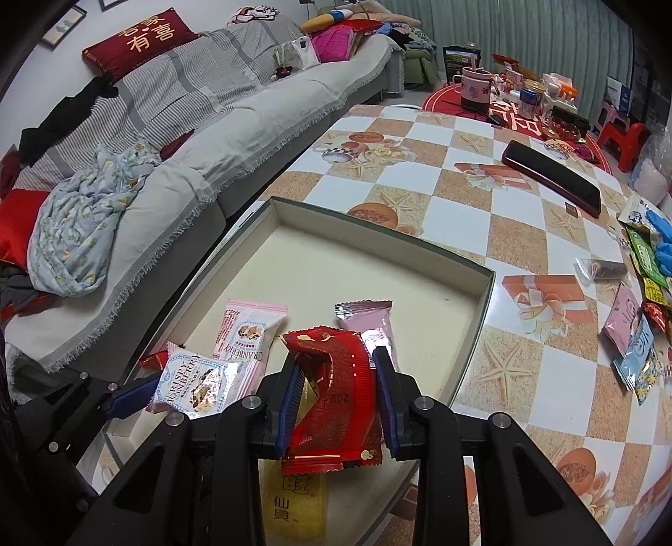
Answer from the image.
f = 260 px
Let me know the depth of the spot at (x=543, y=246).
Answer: about 19.2 cm
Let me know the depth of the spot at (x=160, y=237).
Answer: about 64.5 cm
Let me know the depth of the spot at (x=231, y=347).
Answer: about 16.8 cm
